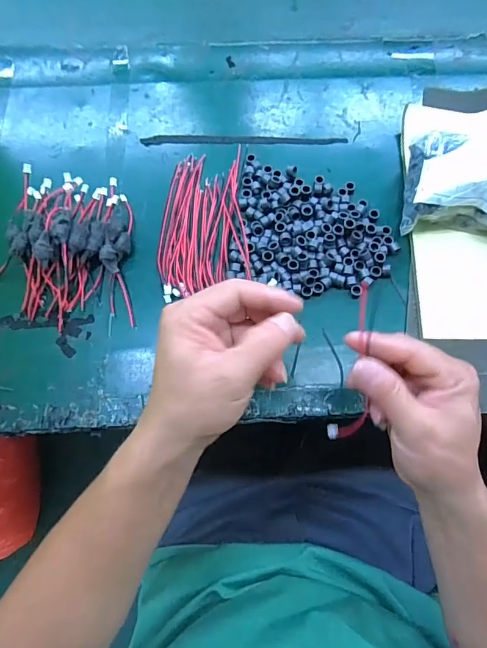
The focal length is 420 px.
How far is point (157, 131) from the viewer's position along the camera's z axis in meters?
0.432

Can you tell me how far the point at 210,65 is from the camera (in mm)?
452

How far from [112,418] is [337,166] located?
307 millimetres

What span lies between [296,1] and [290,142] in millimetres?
204

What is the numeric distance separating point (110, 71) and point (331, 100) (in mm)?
230

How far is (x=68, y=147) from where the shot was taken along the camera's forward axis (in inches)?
17.02

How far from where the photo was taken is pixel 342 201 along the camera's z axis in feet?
1.264

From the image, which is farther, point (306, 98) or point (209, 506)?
point (209, 506)

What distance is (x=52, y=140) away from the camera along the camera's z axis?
0.436 metres

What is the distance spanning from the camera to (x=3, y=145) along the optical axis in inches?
17.12

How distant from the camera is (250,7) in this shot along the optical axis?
48.3 cm

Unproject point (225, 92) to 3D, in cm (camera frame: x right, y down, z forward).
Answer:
(-1.6, -23.6, 44.0)

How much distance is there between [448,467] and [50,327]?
0.325 metres

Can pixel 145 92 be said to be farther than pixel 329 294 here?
Yes

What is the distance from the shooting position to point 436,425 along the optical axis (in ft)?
0.804

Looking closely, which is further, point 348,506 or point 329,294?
point 348,506

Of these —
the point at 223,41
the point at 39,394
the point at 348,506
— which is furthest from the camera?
the point at 223,41

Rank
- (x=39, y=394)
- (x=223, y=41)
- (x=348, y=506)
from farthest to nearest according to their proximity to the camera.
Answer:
(x=223, y=41)
(x=348, y=506)
(x=39, y=394)

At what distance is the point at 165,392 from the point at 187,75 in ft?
1.177

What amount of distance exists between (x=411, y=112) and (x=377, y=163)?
2.27 inches

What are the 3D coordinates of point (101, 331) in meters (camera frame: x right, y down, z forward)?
(-0.119, 0.006, 0.373)

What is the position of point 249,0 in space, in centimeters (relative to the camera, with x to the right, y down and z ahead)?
(0.9, -36.6, 48.7)

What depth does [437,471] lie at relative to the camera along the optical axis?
0.246m
